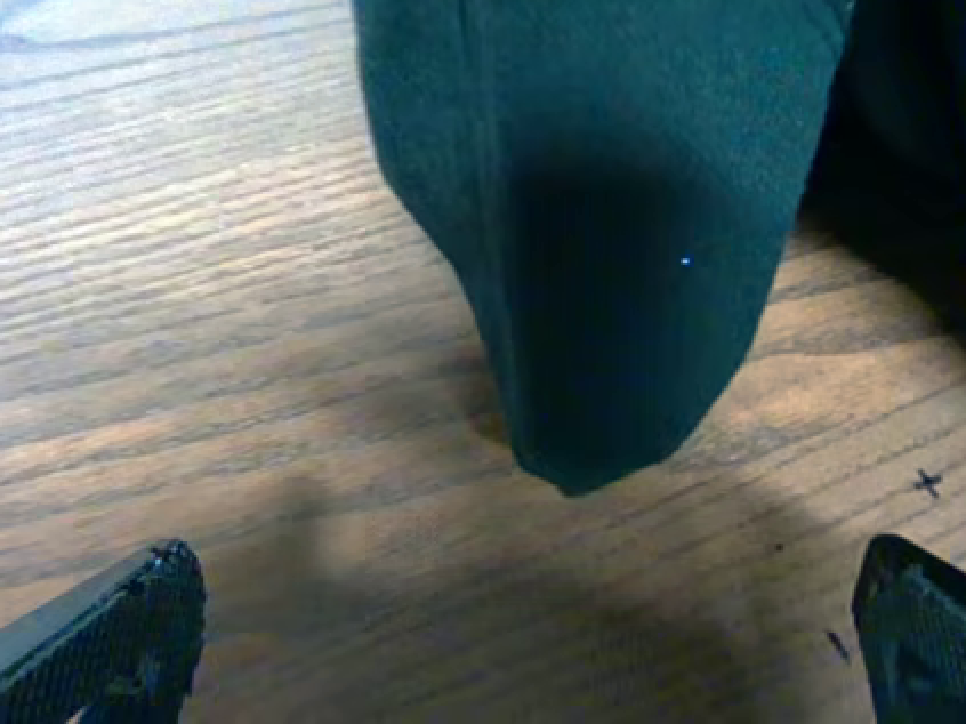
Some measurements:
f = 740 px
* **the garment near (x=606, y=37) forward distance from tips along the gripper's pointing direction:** 0.6 centimeters
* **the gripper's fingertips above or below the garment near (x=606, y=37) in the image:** below
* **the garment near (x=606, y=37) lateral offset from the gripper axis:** right 0.9 centimeters
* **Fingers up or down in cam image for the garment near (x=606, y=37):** up
